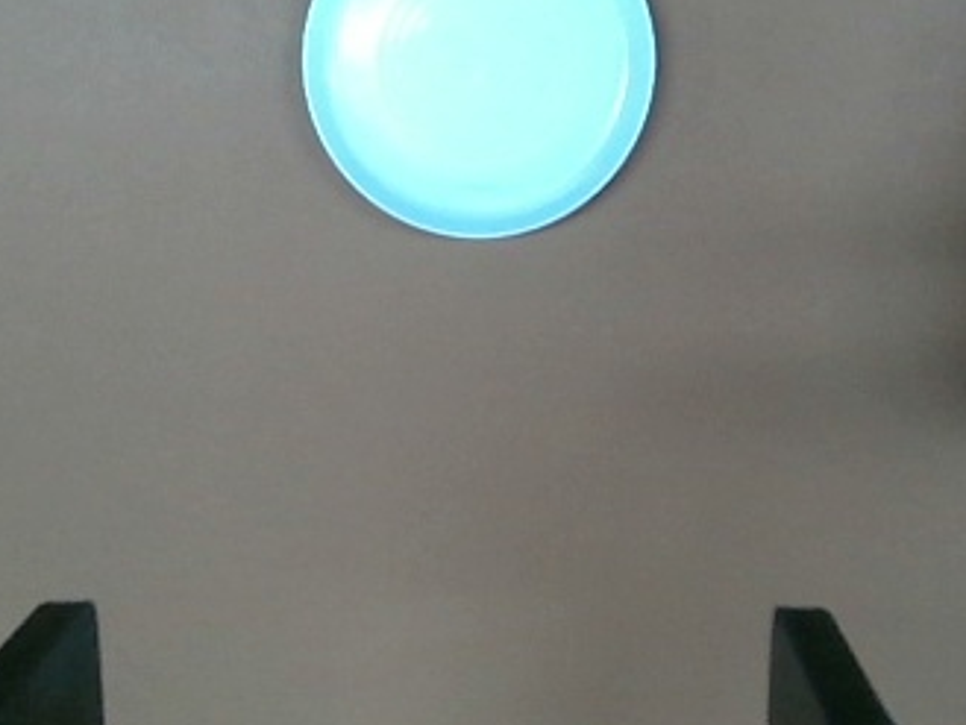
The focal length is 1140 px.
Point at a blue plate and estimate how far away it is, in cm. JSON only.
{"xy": [480, 24], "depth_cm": 60.2}
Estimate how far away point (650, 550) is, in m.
0.644
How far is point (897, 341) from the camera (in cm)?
62.4
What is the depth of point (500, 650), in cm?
65.4
